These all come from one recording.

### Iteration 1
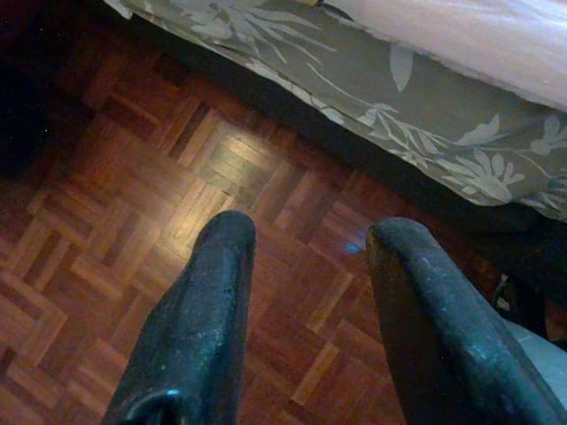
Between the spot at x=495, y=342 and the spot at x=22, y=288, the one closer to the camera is the spot at x=495, y=342.
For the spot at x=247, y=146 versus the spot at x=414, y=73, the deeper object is the spot at x=247, y=146.
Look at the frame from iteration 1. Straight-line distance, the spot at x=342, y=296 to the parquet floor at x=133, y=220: 447 millimetres.

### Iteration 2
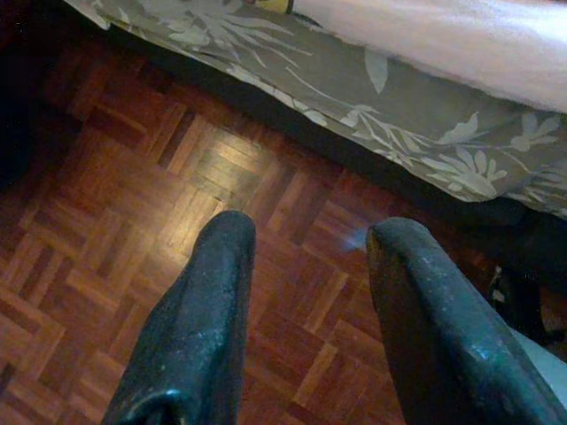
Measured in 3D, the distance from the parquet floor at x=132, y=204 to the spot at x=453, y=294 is 753 millimetres.
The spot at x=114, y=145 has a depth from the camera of 745 millimetres.
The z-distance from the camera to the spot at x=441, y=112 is 277 millimetres.
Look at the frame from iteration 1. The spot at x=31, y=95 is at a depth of 785 millimetres.
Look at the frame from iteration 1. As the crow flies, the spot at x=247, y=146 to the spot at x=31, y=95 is 499 millimetres.
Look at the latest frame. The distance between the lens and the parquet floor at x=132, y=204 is 736 millimetres.
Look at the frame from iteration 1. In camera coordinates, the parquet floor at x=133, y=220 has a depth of 742 millimetres.
